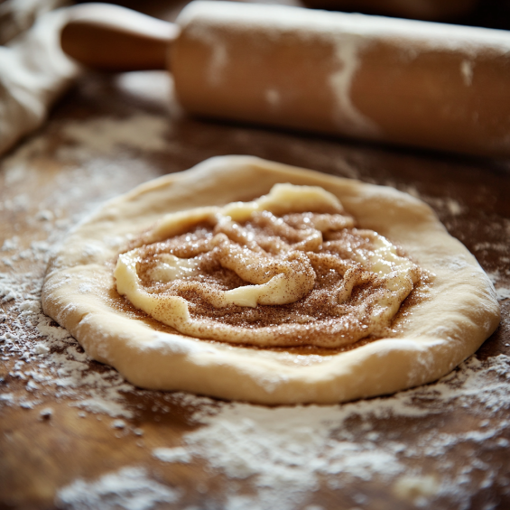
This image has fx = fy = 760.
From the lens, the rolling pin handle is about forty-seven centimetres away.
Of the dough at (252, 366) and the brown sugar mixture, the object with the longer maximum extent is the dough.
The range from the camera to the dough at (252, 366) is twenty-nine centimetres.
